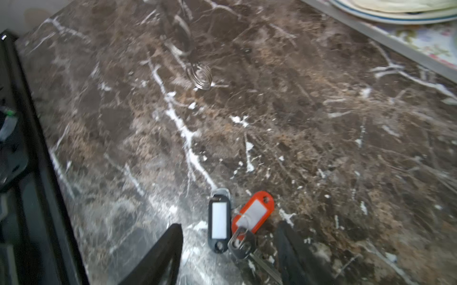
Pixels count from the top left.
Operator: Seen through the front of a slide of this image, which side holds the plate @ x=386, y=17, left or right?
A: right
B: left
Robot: A
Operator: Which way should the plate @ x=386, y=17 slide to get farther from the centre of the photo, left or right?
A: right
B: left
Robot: A
